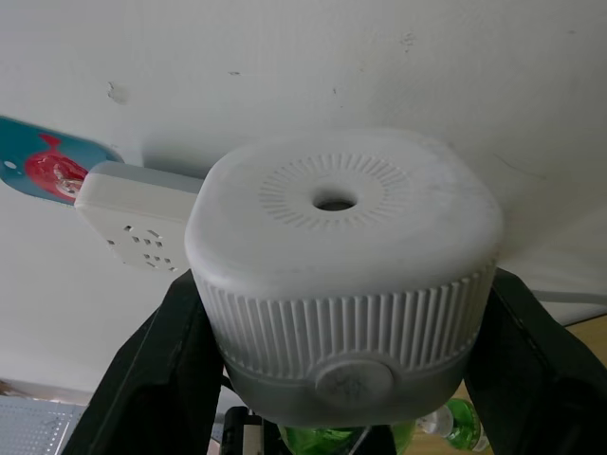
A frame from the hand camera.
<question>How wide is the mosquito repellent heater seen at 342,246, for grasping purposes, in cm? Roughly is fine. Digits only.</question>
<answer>5</answer>
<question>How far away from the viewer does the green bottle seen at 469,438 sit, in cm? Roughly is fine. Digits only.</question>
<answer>33</answer>
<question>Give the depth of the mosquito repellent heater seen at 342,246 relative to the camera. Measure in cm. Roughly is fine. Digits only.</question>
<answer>6</answer>
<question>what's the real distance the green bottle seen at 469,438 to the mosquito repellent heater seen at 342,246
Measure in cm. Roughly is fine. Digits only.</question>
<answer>36</answer>
